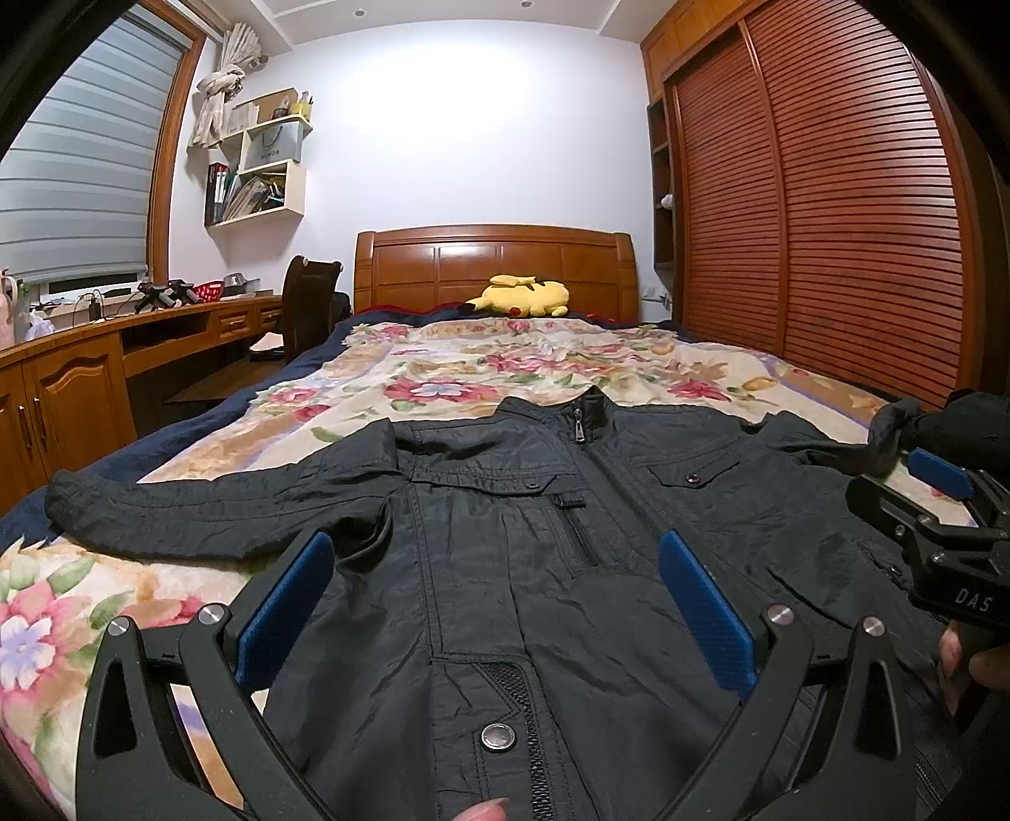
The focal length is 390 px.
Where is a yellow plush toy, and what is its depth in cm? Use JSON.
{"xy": [510, 295], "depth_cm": 163.9}
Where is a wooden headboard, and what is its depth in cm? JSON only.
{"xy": [418, 269], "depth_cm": 176.0}
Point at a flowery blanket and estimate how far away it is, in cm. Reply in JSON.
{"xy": [415, 380], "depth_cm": 76.6}
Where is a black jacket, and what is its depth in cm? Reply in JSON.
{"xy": [496, 585], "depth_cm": 23.0}
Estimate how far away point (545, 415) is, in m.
0.52
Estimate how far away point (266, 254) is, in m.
1.74
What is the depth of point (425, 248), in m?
1.75
